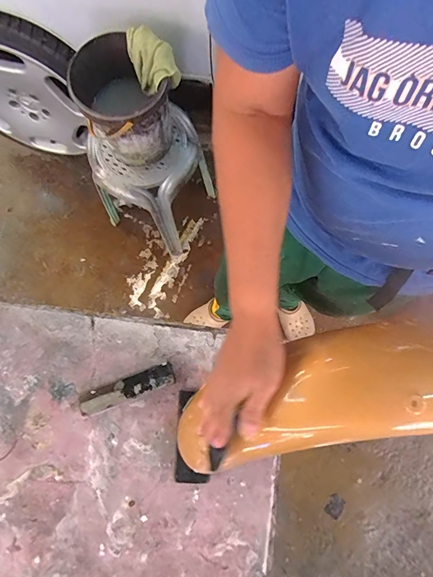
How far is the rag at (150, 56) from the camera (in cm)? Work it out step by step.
Edge pixels: (131, 27), (154, 93)
True size ≈ 16.7 cm
Size in the image = √((154 − 131)² + (93 − 27)²) = 70 px
Focal length ≈ 360 px
Distance = focal length × true size / size in the image = 360 × 16.7 / 70 = 85.9 cm
